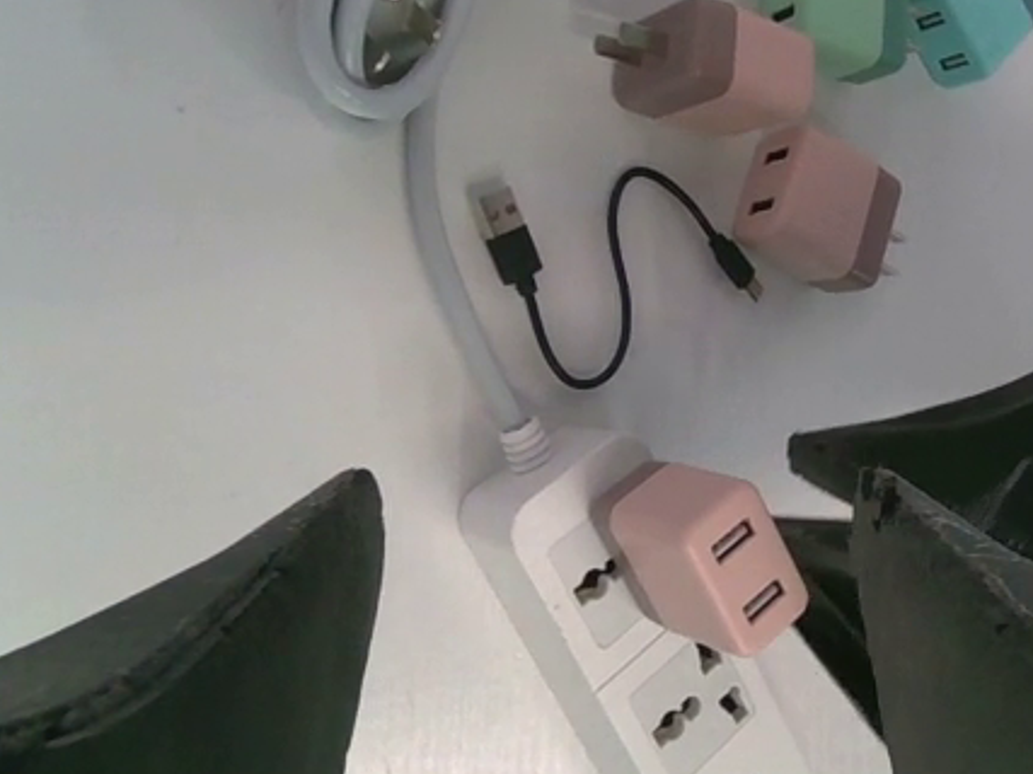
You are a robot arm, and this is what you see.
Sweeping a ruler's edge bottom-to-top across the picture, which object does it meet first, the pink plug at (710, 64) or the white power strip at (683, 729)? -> the white power strip
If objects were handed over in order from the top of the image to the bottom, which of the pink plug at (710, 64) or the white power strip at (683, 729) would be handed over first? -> the pink plug
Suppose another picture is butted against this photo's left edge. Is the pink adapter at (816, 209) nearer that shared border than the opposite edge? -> no
